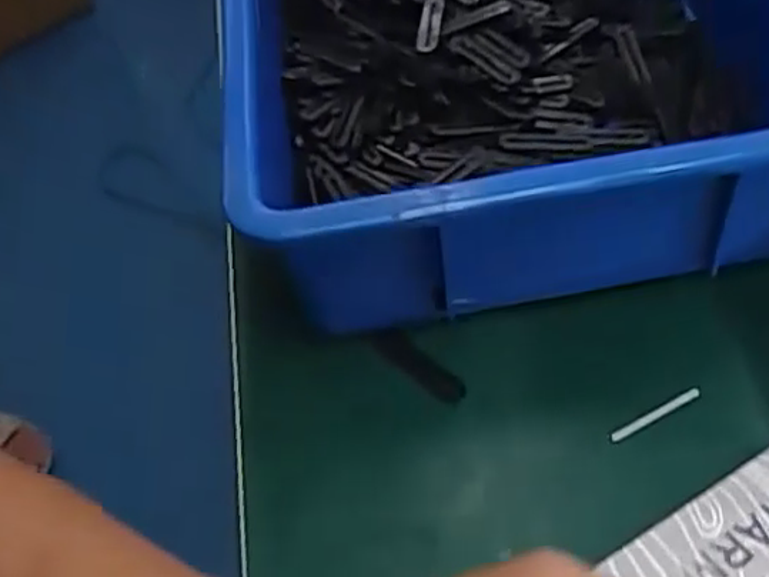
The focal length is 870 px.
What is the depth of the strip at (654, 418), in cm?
36.3
